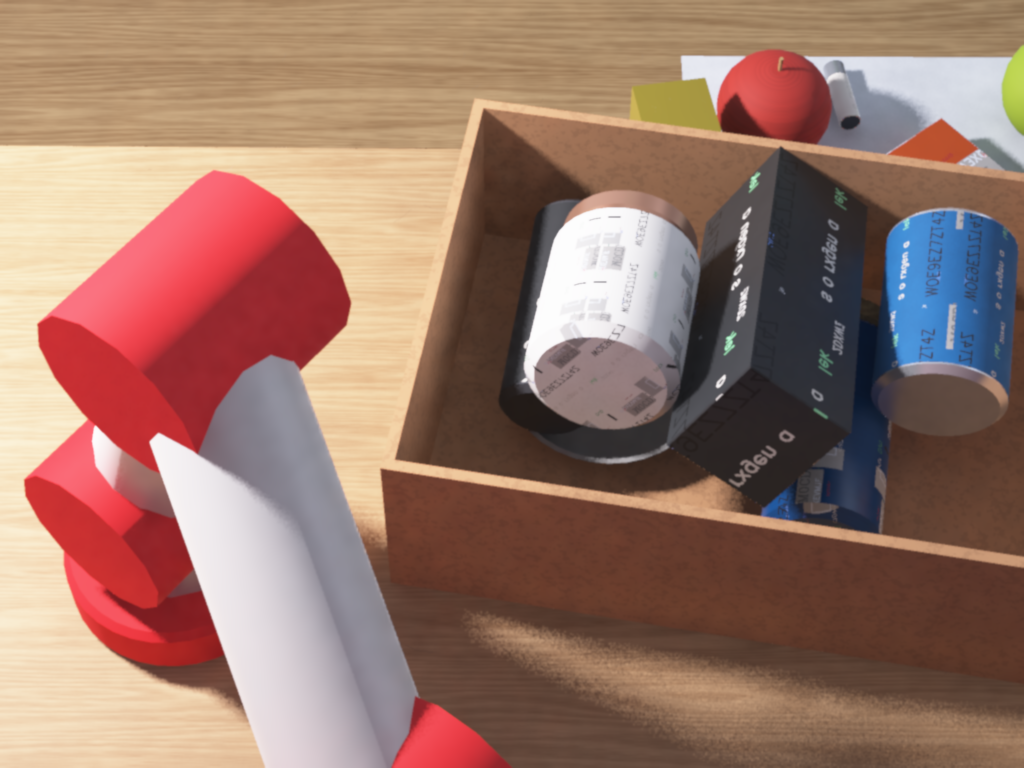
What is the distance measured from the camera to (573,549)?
1.094 m

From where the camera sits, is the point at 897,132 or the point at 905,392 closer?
the point at 905,392

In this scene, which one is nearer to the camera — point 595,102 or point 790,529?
point 790,529

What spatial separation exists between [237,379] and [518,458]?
0.352 m

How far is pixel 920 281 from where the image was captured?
1.135m

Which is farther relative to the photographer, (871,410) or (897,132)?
(897,132)

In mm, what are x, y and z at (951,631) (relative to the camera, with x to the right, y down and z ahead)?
(233, 131, 1093)

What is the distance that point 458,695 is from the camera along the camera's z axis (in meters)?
1.121

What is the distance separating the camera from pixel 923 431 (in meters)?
1.157

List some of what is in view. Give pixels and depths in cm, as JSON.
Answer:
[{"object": "box", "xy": [773, 330], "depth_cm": 106.1}, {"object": "jar", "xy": [615, 311], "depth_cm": 106.3}]

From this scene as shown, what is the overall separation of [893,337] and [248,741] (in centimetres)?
41.2

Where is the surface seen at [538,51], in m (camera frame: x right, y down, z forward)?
(0.031, -0.384, 2.384)

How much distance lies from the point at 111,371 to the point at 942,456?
53.9 centimetres

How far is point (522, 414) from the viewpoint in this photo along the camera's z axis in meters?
1.168

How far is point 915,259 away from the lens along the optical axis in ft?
3.756

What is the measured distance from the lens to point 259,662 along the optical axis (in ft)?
2.845

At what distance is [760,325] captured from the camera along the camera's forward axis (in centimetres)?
105.7

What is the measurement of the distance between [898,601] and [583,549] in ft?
0.547
